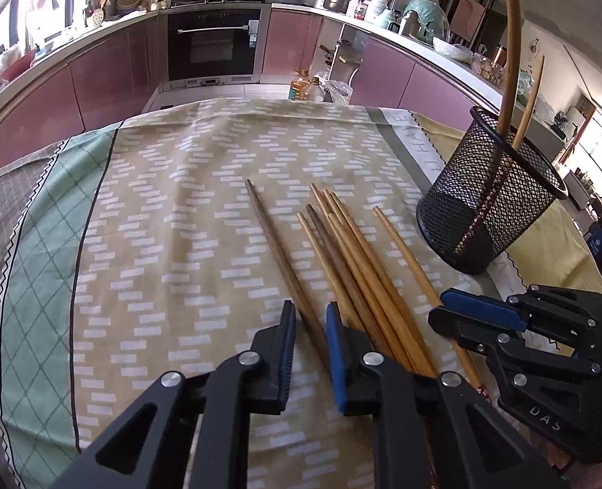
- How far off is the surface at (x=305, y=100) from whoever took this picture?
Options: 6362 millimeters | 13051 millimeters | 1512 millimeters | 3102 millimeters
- 1512 millimeters
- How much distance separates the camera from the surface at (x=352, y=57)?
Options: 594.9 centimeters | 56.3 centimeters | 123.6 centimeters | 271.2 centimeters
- 123.6 centimeters
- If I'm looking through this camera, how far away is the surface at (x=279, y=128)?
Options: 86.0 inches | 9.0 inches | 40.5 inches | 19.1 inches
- 9.0 inches
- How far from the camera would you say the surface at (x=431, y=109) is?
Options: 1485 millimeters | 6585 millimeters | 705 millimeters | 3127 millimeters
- 705 millimeters
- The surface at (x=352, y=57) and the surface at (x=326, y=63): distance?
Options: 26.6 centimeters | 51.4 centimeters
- 26.6 centimeters
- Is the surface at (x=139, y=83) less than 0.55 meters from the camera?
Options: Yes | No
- No
